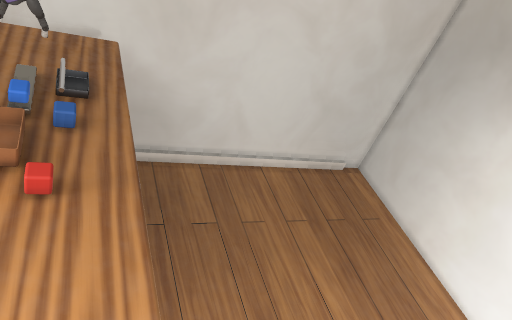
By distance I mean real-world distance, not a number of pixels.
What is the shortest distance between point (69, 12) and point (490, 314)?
245.6 cm

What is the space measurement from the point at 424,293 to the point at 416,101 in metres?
1.157

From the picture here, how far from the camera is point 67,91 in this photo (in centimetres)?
129.9

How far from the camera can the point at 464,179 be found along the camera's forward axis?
2206 mm

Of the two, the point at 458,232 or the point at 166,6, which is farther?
the point at 458,232

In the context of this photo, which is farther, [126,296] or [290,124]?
[290,124]

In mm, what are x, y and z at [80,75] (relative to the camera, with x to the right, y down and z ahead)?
(-618, -298, 1409)

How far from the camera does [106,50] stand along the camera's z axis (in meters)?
1.637

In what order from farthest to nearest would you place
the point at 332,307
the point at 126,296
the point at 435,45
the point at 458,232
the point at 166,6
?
the point at 435,45 > the point at 458,232 > the point at 332,307 > the point at 166,6 > the point at 126,296

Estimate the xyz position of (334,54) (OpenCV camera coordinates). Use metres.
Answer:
(0.441, -0.593, 2.246)

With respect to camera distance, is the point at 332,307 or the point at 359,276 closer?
the point at 332,307

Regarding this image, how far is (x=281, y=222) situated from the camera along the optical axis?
7.430 feet

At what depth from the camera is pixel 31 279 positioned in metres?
0.808

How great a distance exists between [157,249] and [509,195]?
173.4 centimetres

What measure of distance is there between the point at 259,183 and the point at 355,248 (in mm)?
682

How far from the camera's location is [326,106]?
8.163 feet

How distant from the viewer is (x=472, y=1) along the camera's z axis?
2.212 metres

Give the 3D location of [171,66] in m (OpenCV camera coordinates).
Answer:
(-0.420, -0.464, 1.986)

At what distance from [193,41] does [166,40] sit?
12.9cm

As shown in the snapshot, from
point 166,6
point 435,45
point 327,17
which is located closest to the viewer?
point 166,6

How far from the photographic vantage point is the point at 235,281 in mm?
1853

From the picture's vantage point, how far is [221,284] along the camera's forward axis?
1.815 m

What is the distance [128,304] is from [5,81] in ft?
2.886
